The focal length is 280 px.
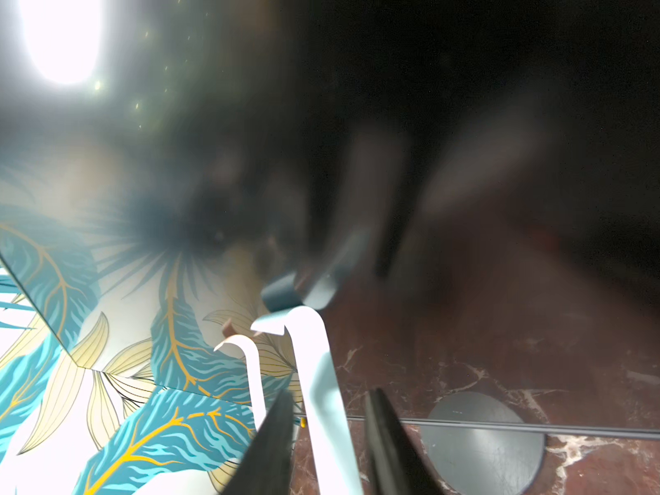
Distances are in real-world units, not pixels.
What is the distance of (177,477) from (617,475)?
2.675 feet

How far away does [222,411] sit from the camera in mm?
761

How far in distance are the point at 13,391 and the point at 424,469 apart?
33.84 inches

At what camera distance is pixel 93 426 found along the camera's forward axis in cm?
61.2

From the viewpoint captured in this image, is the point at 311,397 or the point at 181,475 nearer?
the point at 311,397

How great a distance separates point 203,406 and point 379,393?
2.685ft

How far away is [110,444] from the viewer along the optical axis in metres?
0.619

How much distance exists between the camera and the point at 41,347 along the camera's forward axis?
1.981 feet

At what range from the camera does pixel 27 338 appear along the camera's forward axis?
596 millimetres

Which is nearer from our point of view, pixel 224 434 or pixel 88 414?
pixel 88 414

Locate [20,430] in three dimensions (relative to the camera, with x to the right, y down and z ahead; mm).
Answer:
(-614, 339, 551)

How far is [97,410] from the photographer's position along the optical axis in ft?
2.042

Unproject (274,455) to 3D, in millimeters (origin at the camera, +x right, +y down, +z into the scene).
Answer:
(-13, 46, 67)

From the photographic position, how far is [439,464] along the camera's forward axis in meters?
0.443

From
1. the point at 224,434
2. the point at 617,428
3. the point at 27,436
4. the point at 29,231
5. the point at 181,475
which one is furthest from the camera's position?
the point at 224,434

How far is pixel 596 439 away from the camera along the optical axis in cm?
32.6

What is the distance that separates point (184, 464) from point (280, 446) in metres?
0.829
